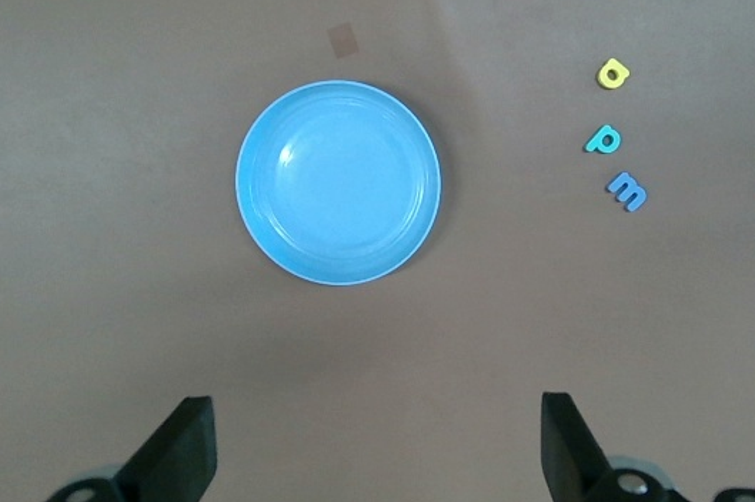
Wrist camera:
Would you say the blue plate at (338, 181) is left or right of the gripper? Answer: left
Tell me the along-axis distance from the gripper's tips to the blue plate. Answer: approx. 39.1 centimetres
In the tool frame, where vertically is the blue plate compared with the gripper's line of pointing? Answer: up: 4.2 centimetres
